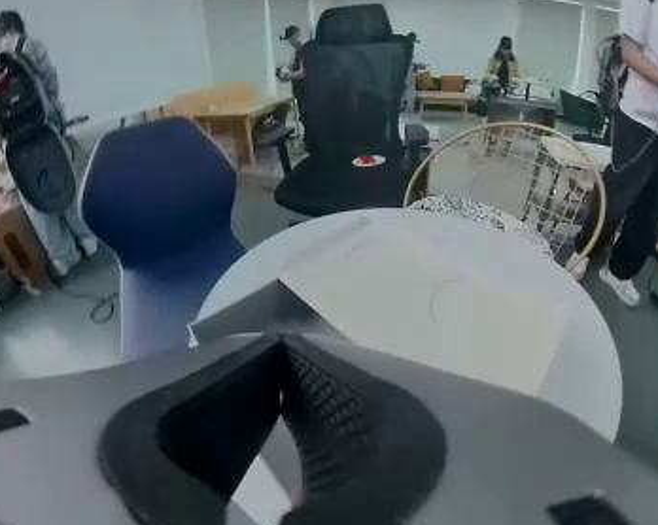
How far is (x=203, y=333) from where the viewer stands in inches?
10.26

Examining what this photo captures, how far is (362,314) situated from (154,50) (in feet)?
10.860

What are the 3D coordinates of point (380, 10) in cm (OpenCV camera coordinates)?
(26.0, -104.2, 91.2)

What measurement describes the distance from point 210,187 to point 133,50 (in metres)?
2.558

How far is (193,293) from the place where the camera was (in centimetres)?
71.8

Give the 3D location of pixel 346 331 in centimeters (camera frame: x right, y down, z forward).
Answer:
(1.5, 5.8, 24.3)

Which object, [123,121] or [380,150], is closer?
[380,150]

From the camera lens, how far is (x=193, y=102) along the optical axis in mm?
2670

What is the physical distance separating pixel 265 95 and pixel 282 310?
430.8cm

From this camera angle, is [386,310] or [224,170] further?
[224,170]

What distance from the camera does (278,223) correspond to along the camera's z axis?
2047 mm

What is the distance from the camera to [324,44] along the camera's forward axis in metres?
1.057

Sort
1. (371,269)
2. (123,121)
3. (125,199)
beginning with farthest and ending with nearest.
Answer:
1. (123,121)
2. (125,199)
3. (371,269)

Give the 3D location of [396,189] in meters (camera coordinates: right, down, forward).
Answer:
(0.260, -0.269, 1.057)

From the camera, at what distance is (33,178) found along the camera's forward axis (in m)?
0.867

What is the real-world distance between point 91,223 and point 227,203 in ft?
1.304

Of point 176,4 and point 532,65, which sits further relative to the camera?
point 532,65

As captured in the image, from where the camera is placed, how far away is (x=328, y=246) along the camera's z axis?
0.322 metres

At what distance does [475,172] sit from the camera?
2884 millimetres

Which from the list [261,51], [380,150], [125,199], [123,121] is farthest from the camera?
[261,51]

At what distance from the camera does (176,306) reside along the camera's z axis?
67.9cm

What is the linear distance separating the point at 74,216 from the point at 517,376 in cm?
203.5

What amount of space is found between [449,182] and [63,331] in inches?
126.43
